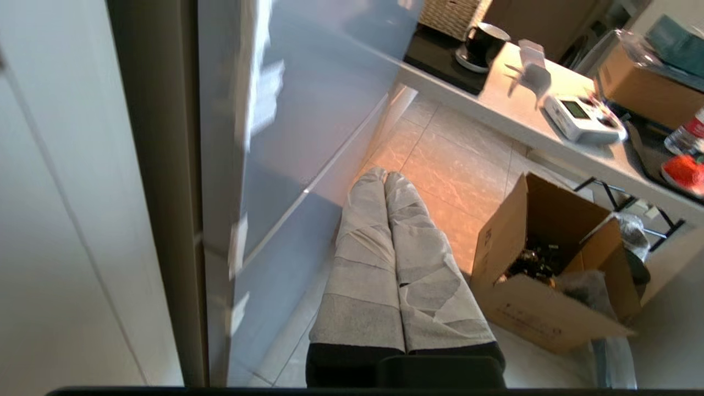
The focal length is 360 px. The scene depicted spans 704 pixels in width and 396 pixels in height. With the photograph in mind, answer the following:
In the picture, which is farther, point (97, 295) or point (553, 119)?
point (553, 119)

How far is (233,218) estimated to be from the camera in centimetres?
36.8

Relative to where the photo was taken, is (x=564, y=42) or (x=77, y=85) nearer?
(x=77, y=85)

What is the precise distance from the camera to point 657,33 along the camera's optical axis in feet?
3.142

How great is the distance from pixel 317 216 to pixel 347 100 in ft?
0.990

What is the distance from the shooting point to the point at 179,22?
0.227 m

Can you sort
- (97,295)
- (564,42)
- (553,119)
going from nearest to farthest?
1. (97,295)
2. (553,119)
3. (564,42)

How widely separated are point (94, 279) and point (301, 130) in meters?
0.245

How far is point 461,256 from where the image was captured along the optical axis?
156.4 cm

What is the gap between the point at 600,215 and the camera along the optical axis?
1436mm

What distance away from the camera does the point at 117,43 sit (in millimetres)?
251

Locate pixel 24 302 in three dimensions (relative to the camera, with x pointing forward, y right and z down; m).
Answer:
(0.255, -0.228, 0.071)

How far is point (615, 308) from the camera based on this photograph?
121.8cm

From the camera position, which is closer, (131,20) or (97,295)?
(131,20)

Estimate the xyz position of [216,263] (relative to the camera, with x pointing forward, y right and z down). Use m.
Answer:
(0.428, -0.156, 0.073)

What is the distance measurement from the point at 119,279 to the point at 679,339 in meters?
1.546

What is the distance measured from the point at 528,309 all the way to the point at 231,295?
1.156 metres

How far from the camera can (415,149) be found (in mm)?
1972

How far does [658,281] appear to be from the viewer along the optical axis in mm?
1277

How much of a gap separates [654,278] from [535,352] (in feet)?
1.658

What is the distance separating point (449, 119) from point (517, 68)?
4.148 feet

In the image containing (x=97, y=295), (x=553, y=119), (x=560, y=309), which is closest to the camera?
(x=97, y=295)

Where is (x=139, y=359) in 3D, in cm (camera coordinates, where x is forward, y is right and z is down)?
(46.6, -27.0, 20.4)
